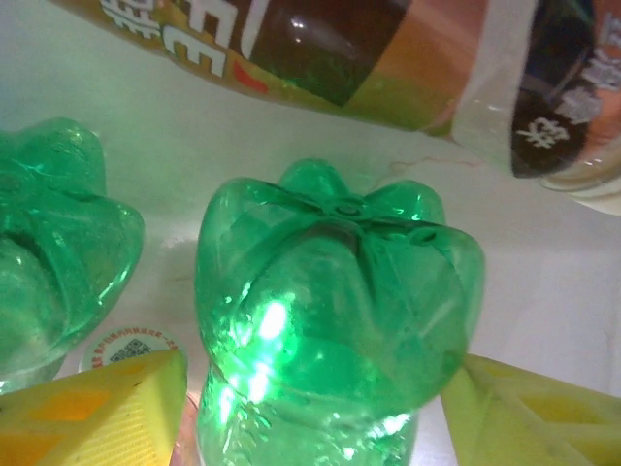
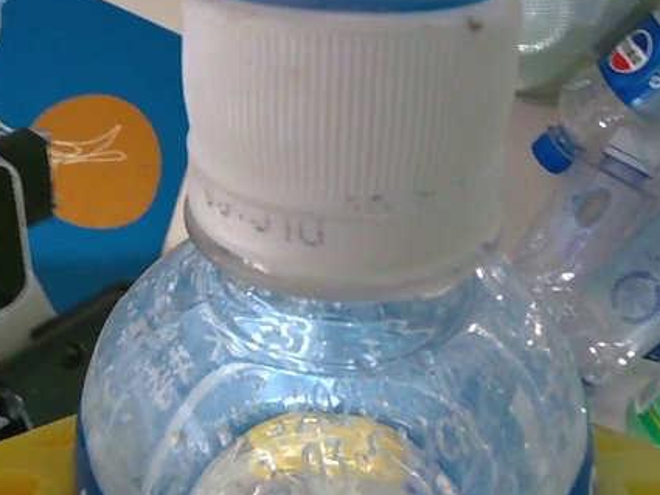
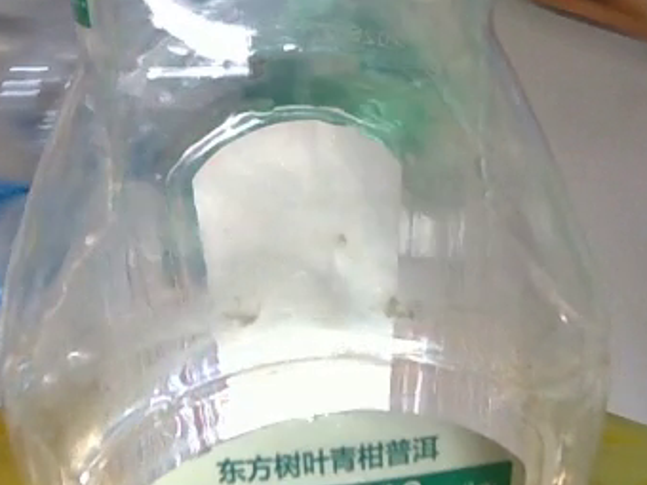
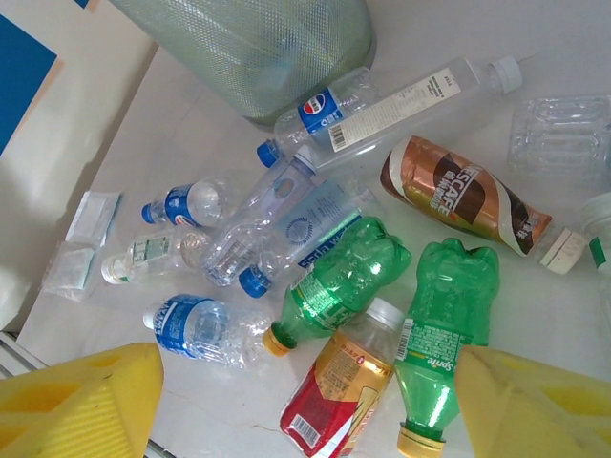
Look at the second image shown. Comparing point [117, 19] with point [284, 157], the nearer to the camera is point [284, 157].
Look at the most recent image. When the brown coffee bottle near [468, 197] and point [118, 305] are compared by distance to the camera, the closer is the brown coffee bottle near [468, 197].
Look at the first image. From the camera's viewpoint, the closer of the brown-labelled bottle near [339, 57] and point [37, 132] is the brown-labelled bottle near [339, 57].
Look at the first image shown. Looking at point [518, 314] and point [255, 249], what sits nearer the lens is point [255, 249].
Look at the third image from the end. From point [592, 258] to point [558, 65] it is 135 millimeters.
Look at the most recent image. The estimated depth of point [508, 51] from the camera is 384 millimeters.
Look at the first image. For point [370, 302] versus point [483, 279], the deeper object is point [483, 279].
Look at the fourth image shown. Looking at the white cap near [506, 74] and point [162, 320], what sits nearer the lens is the white cap near [506, 74].
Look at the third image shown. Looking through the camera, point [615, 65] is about 276 millimeters away.
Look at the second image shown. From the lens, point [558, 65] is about 409 millimeters away.
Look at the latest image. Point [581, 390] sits 71 millimeters from the camera.
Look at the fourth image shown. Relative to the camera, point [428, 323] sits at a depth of 268 millimeters.
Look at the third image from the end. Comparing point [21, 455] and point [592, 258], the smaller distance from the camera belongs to point [21, 455].
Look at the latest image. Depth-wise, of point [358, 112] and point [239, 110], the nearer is point [358, 112].
